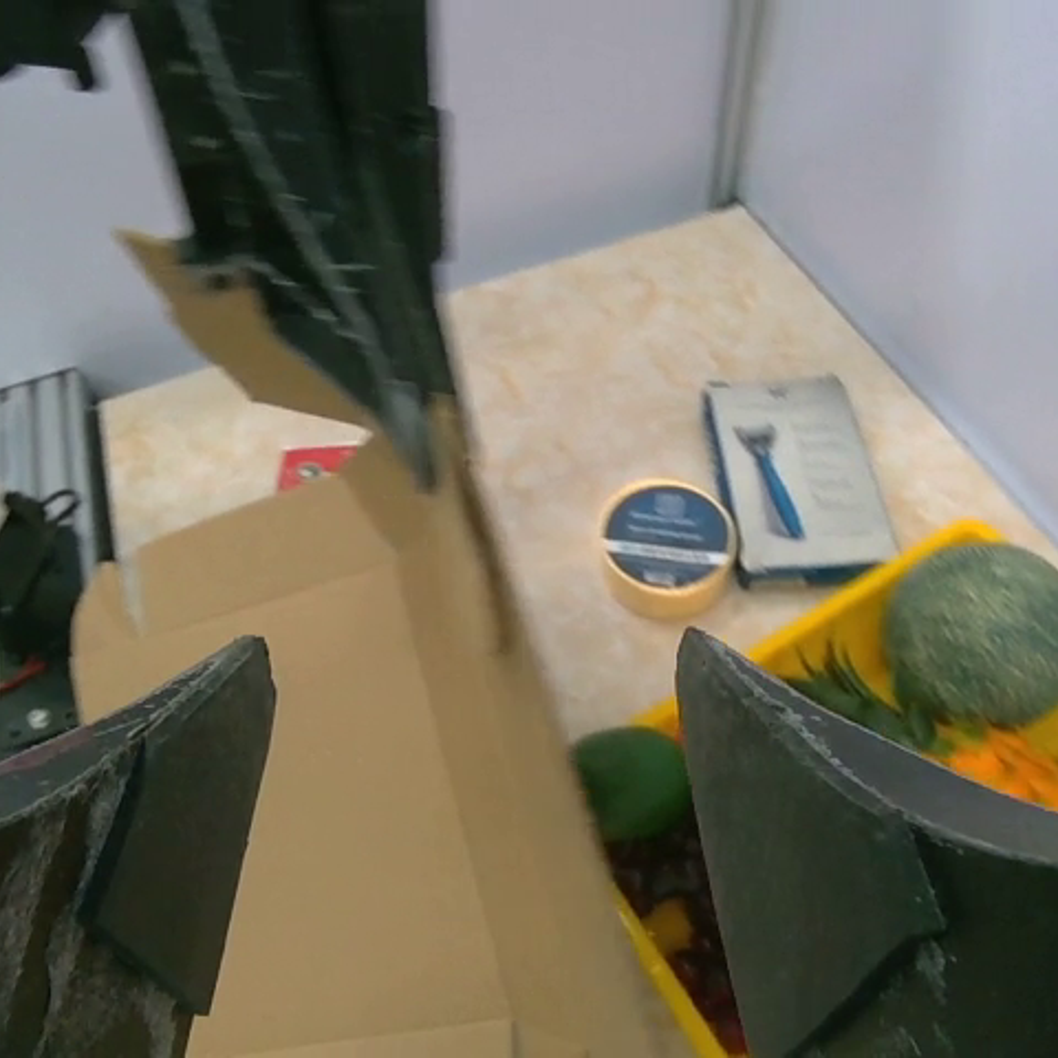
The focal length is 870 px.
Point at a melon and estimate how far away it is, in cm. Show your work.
Pixel: (986, 633)
Edges: (987, 543), (987, 721)
Apparent span = 721 − 543 = 178 px
Actual span ≈ 10.9 cm
Depth = focal length × actual span / apparent span = 870 × 10.9 / 178 = 53.3 cm
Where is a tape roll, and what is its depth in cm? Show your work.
Pixel: (666, 534)
Edges: (668, 481), (668, 618)
Apparent span = 618 − 481 = 137 px
Actual span ≈ 11.0 cm
Depth = focal length × actual span / apparent span = 870 × 11.0 / 137 = 69.9 cm
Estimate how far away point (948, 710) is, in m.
0.52
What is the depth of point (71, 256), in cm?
78.9
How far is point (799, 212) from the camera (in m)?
0.87
